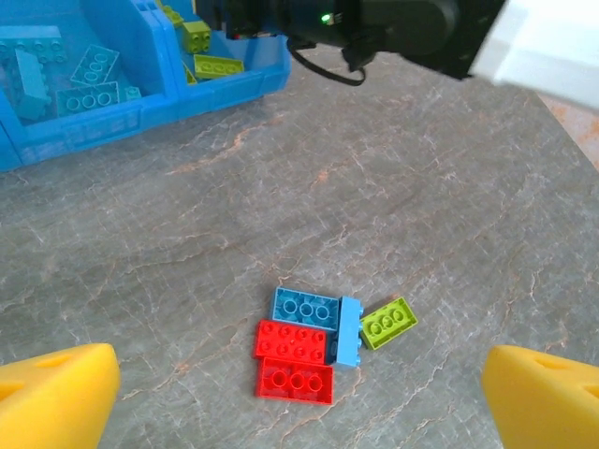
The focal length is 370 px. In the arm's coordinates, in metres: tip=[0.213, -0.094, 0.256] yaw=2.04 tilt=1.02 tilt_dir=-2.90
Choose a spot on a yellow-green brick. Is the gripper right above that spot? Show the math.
Yellow-green brick: at (394, 318)
Going straight down, the gripper lands at: (201, 414)
Gap right in the image: about 0.185 m
Gap up in the image: about 0.090 m
Image right, in the arm's axes = (cos(yaw), sin(yaw)) = (cos(2.04), sin(2.04)) = (-0.452, 0.892)
Image up, in the arm's axes = (-sin(yaw), cos(yaw)) = (-0.892, -0.452)
Move = gap right * image right + gap up * image up = 0.185 * (-0.452, 0.892) + 0.090 * (-0.892, -0.452) = (-0.164, 0.124) m
Target = tip + move = (0.213, -0.094) + (-0.164, 0.124) = (0.049, 0.030) m
Length of the move = sqrt((-0.164)^2 + 0.124^2) = 0.206 m
Lined up (within 0.02 m)? 0.206 >= 0.02, so no
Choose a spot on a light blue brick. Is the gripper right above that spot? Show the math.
Light blue brick: at (343, 343)
Going straight down, the gripper lands at: (201, 414)
Gap right in the image: about 0.116 m
Gap up in the image: about 0.057 m
Image right, in the arm's axes = (cos(yaw), sin(yaw)) = (cos(2.04), sin(2.04)) = (-0.452, 0.892)
Image up, in the arm's axes = (-sin(yaw), cos(yaw)) = (-0.892, -0.452)
Move = gap right * image right + gap up * image up = 0.116 * (-0.452, 0.892) + 0.057 * (-0.892, -0.452) = (-0.103, 0.078) m
Target = tip + move = (0.213, -0.094) + (-0.103, 0.078) = (0.110, -0.016) m
Length of the move = sqrt((-0.103)^2 + 0.078^2) = 0.129 m
Lined up (within 0.02 m)? 0.129 >= 0.02, so no
